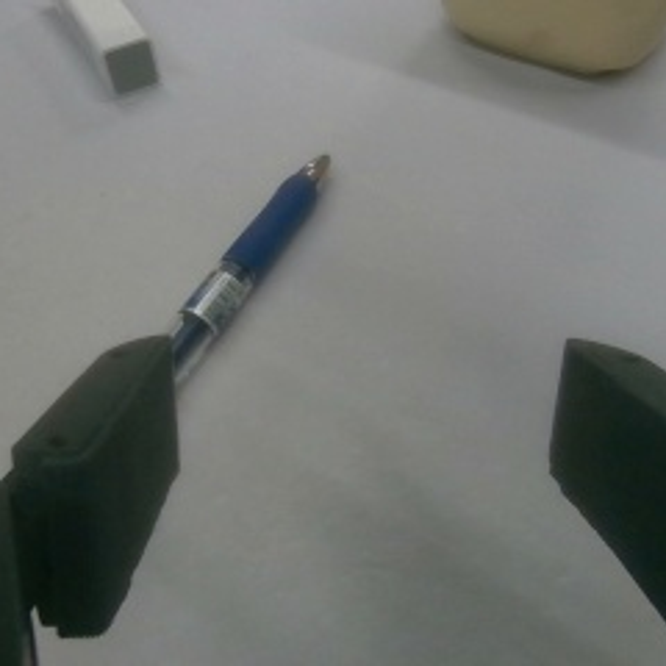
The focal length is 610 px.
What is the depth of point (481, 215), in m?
0.187
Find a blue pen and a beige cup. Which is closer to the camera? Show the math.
Blue pen: at (209, 309), depth ≈ 15.4 cm
Beige cup: at (578, 34), depth ≈ 21.2 cm
Comparison: 15.4 < 21.2
Closer to the camera: blue pen
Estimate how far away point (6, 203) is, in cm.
19.7
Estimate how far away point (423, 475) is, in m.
0.138
